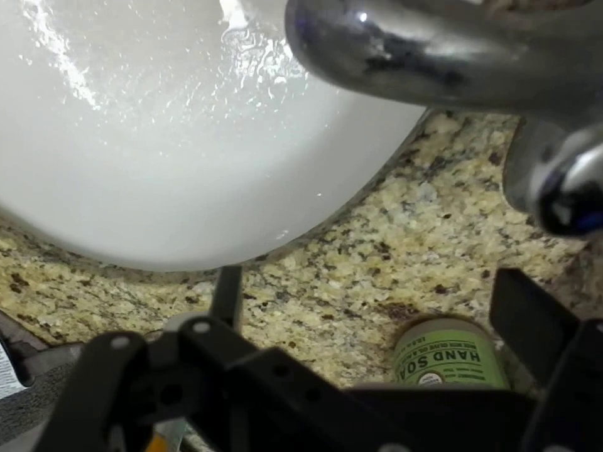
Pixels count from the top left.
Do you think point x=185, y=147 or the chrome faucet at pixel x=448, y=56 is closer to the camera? chrome faucet at pixel x=448, y=56
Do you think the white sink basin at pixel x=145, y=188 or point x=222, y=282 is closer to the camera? point x=222, y=282
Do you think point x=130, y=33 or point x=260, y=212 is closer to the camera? point x=130, y=33
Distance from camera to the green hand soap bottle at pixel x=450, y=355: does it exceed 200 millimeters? Yes
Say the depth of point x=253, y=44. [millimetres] 237
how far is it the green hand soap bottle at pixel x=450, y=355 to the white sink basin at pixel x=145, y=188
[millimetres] 219
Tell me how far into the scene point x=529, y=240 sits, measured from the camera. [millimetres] 267
